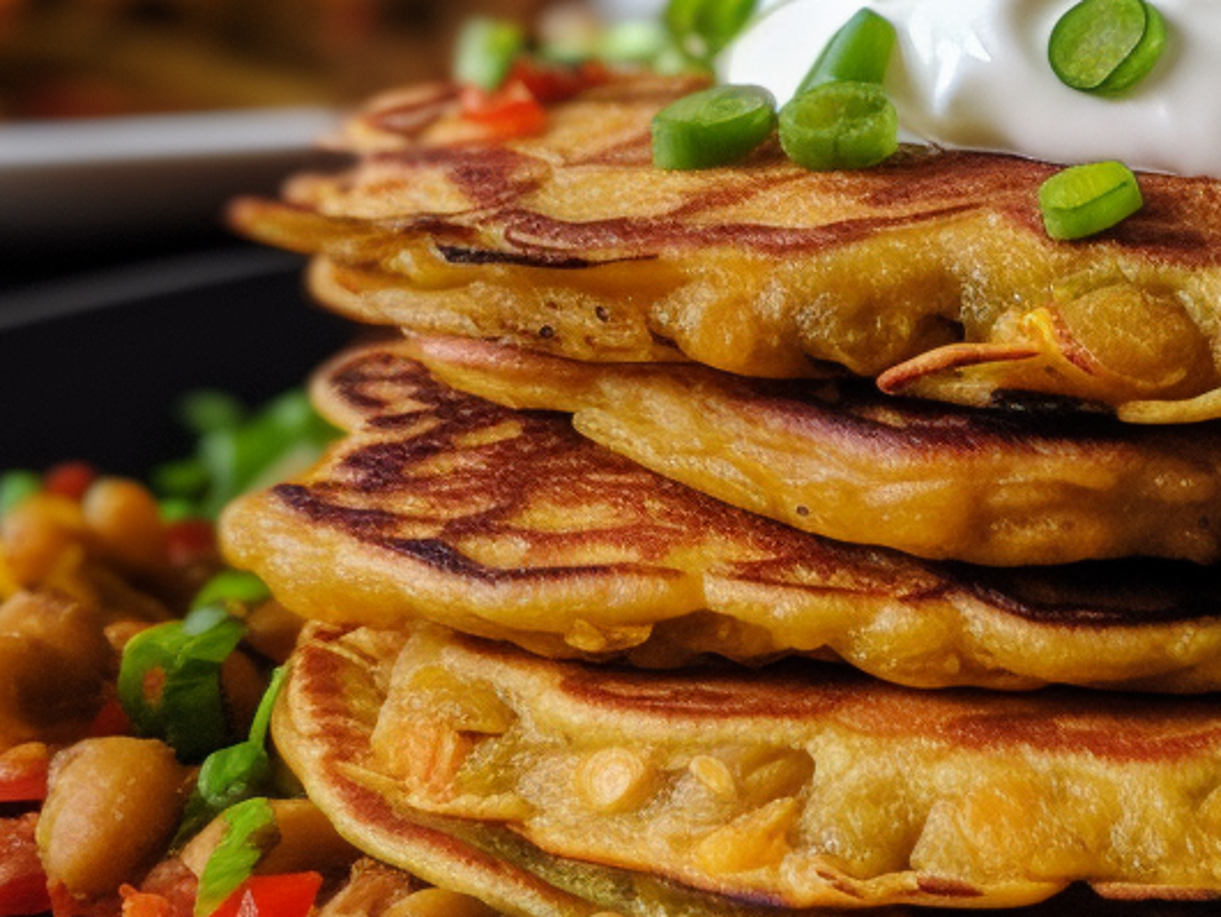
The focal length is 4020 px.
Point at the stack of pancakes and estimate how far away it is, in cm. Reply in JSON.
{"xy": [1095, 609], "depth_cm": 26.5}
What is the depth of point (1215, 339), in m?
0.261
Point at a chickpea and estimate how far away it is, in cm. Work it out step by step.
Location: (109, 809)
Edges: (65, 885), (150, 743)
Span in the image = sqrt((150 - 65)^2 + (885 - 743)^2) = 165 px
True span: about 1.2 cm
Distance from the camera = focal length * true span / span in the image = 4020 * 1.2 / 165 = 29.2 cm
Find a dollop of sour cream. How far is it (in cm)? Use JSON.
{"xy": [1208, 40], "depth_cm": 27.7}
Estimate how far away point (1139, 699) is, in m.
0.270
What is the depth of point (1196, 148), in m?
0.277
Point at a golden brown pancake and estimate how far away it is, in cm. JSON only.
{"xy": [1127, 291], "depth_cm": 26.0}
